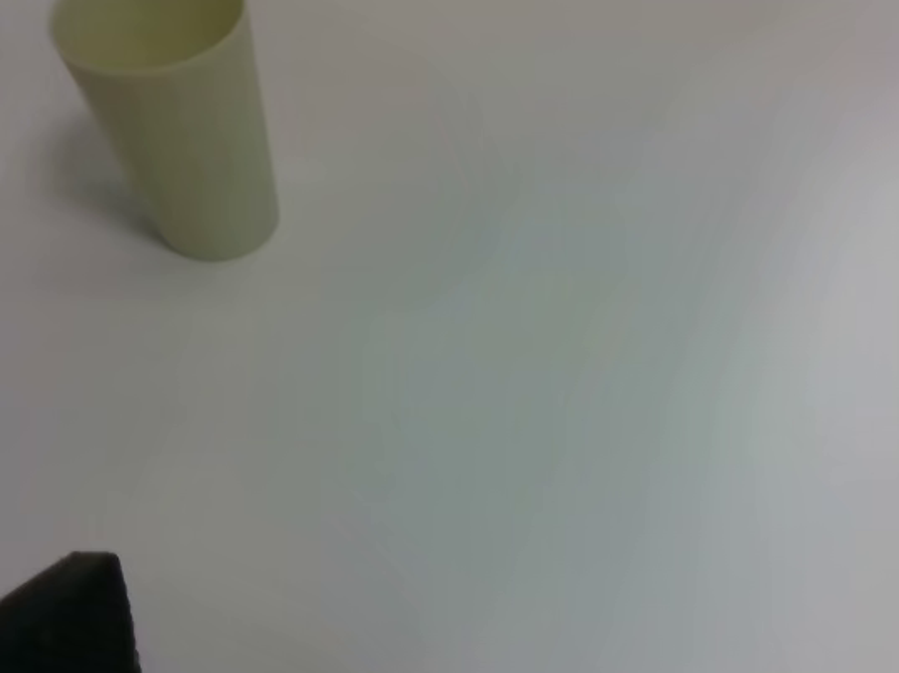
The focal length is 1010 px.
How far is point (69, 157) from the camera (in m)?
0.497
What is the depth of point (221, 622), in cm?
35.9
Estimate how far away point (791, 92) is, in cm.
57.0
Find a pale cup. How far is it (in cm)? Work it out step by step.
Location: (167, 122)
Edge pixels: (103, 128), (263, 101)
Apparent span = √((263 − 103)² + (128 − 101)²) = 162 px
Physical span ≈ 6.1 cm
Distance from the camera = focal length × physical span ÷ apparent span = 1010 × 6.1 ÷ 162 = 38.0 cm
